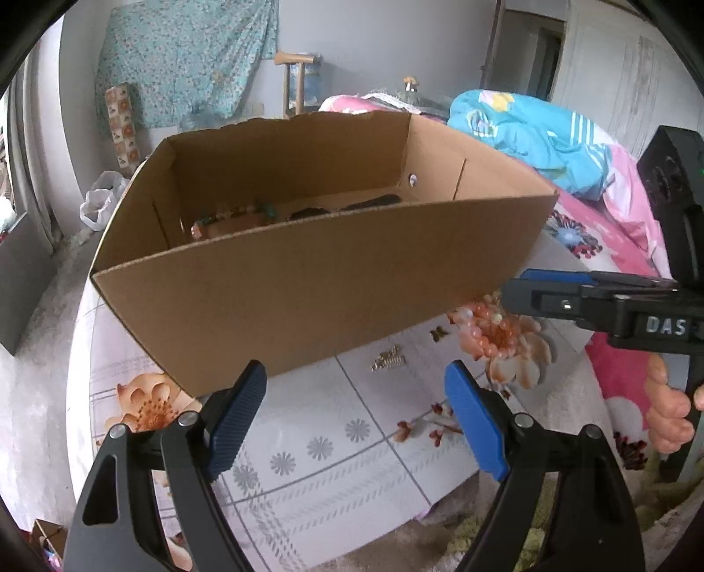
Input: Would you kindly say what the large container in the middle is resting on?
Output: A table with a patterned cloth
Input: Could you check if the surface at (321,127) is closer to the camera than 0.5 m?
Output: yep
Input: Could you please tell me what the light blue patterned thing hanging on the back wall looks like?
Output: A piece of fabric, like a curtain
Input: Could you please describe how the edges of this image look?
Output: The corners are dark and rounded, as if seen through a wide-angle lens.
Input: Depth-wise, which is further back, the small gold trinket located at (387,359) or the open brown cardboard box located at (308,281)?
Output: the small gold trinket
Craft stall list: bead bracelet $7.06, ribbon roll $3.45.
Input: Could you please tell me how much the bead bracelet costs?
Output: The bead bracelet costs $7.06.
